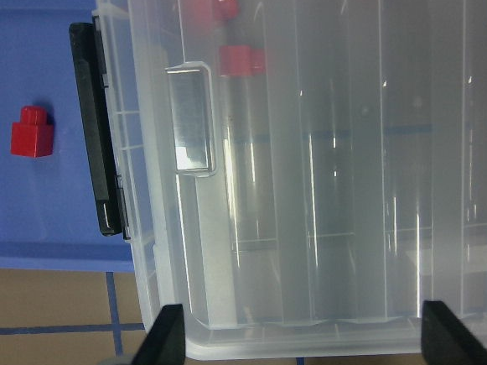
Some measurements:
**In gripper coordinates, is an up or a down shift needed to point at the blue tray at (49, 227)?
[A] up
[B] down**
[B]

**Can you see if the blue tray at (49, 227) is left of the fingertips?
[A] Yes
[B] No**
[A]

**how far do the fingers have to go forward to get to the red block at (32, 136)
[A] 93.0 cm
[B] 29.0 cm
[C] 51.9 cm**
[B]

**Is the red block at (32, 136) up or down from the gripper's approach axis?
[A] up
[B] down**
[A]

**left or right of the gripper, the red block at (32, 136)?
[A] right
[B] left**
[B]

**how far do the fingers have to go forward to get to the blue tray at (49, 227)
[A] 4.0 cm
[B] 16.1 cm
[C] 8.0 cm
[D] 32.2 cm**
[D]

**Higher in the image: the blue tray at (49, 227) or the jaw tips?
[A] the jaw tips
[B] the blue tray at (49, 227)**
[B]

